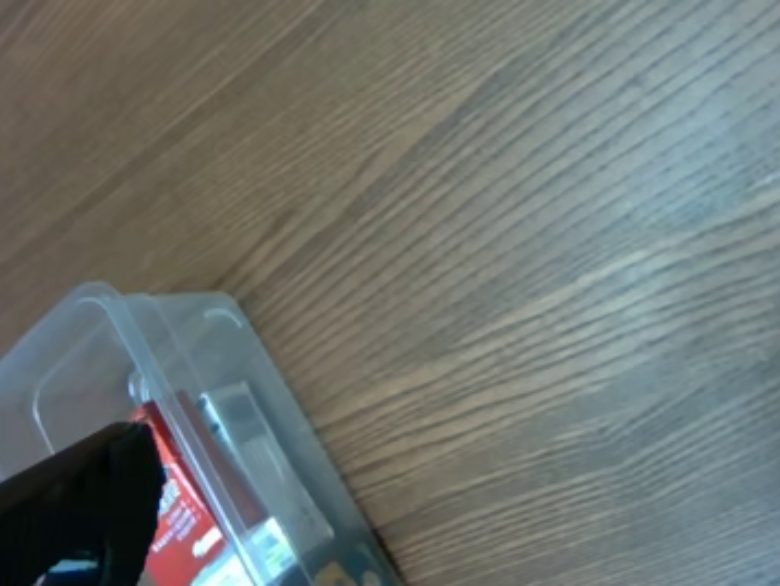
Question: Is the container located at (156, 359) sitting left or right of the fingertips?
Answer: left

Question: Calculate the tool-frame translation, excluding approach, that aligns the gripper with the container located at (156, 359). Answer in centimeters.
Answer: 17.2 to the left, then 15.3 down

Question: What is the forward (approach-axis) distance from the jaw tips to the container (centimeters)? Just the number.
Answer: 22.4

